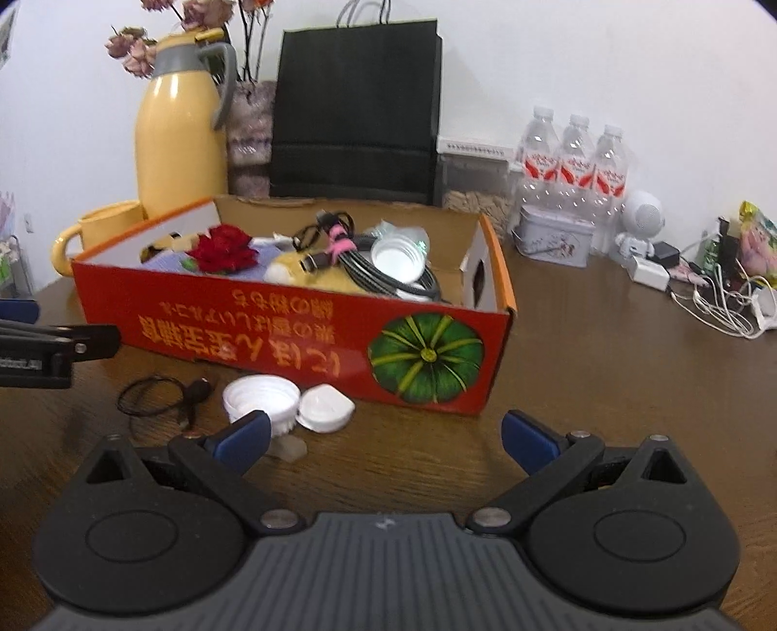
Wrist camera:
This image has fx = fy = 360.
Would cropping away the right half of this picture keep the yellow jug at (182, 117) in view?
yes
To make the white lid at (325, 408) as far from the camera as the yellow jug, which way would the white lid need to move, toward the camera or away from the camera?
away from the camera
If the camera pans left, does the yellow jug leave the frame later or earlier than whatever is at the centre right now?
later
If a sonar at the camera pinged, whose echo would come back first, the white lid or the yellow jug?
the white lid
